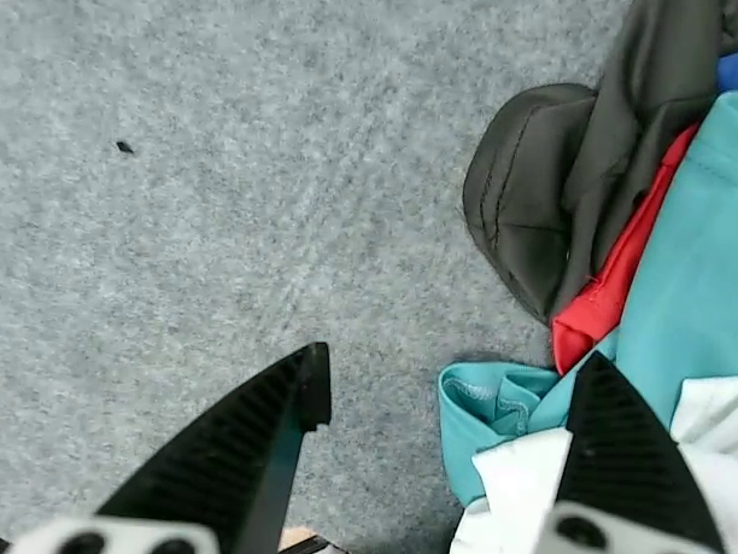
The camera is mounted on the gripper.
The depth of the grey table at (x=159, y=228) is 22.1 centimetres.
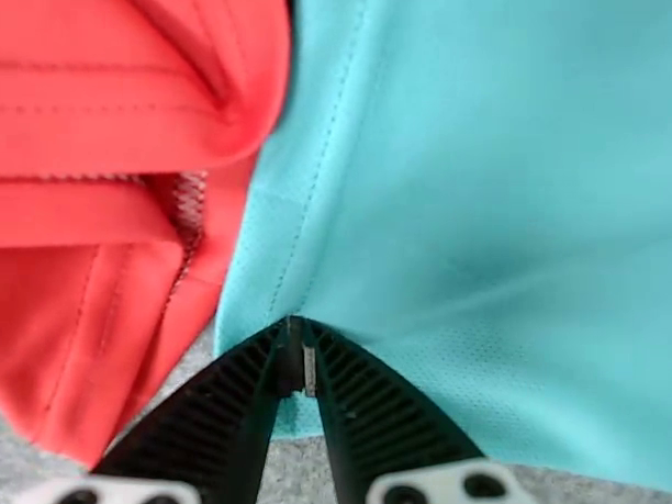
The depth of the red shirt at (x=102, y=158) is 8.3 centimetres.
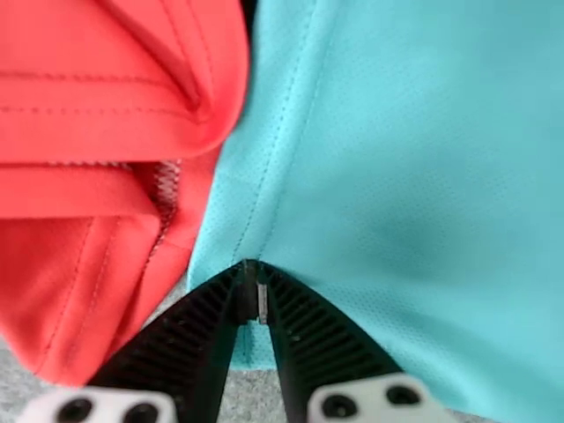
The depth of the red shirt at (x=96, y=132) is 8.4 centimetres.
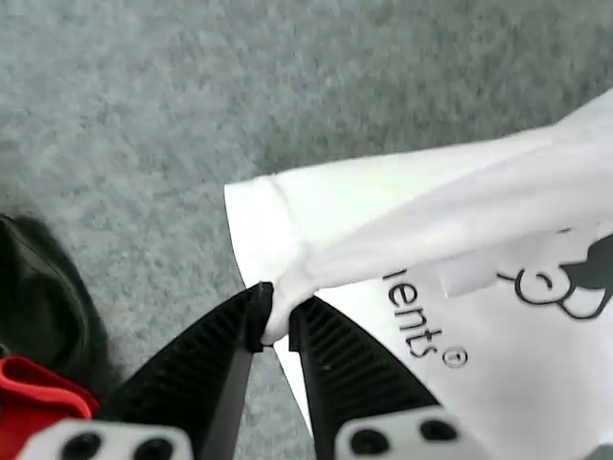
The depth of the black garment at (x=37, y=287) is 21.0 centimetres.
